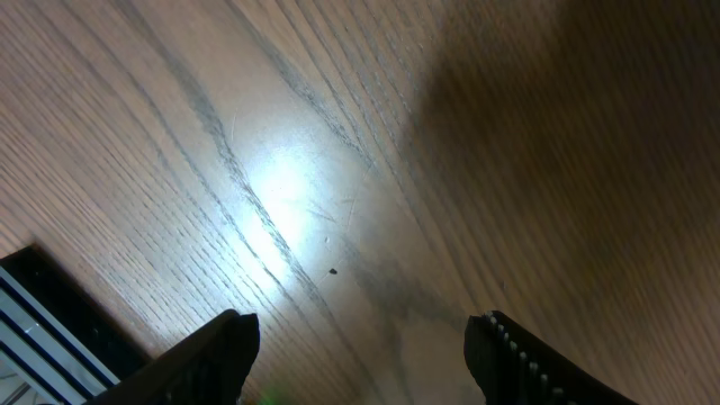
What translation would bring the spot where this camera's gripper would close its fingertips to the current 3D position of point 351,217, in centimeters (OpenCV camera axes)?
(-0.5, -2.6, 10.1)

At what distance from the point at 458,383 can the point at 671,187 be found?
156 millimetres

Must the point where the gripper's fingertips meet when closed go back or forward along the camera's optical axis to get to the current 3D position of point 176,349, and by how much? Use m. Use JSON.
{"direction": "back", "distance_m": 0.024}

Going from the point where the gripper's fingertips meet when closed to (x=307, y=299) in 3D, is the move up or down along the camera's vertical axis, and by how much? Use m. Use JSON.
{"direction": "down", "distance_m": 0.024}

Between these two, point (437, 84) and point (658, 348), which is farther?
point (658, 348)

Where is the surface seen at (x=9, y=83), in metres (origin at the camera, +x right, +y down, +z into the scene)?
(-0.188, -0.064, 0.193)

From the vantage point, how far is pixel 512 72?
0.543 ft

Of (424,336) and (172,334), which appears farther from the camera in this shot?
(172,334)

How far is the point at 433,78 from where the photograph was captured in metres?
0.17

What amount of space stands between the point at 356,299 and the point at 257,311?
0.06 metres

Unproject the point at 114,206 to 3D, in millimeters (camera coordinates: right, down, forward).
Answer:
(-144, 2, 210)

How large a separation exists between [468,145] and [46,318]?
27.1 centimetres

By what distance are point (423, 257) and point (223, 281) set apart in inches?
4.71

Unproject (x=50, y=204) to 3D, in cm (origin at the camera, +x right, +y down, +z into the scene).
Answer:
(-18.6, 0.1, 21.5)

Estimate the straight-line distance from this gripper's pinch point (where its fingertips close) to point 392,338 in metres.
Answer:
0.13

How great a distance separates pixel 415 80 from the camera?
6.73 inches

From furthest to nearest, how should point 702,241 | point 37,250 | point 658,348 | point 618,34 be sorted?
point 37,250
point 658,348
point 702,241
point 618,34

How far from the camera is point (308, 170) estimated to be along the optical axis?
0.626 feet

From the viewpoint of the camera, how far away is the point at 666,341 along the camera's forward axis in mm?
200

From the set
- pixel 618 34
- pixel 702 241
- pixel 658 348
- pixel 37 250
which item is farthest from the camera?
pixel 37 250

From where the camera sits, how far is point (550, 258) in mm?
192

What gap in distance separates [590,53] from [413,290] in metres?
0.14

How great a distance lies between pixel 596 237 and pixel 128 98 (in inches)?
9.93

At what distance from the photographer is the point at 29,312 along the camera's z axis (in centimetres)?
22.4

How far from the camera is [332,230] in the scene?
0.657ft

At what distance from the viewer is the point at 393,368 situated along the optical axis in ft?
0.74

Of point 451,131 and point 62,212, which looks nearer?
point 451,131
